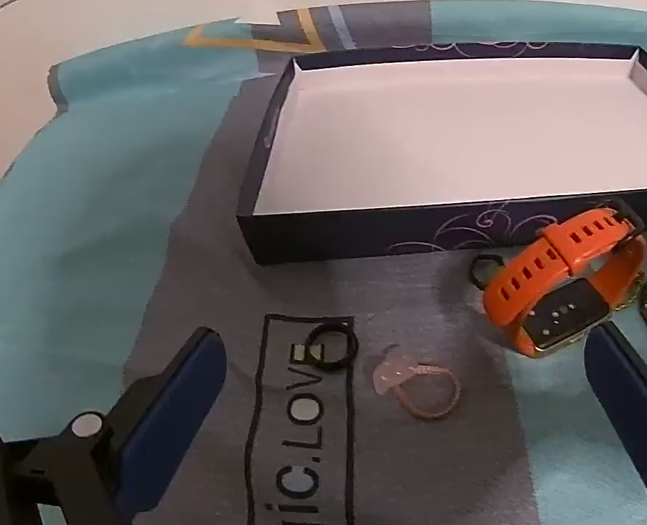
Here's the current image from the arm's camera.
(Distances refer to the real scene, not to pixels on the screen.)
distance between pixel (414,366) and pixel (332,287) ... 56 millimeters
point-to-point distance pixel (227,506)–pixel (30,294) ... 184 millimeters
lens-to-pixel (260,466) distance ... 156 millimeters
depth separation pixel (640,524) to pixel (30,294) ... 128 millimeters
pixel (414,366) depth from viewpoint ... 175 millimeters
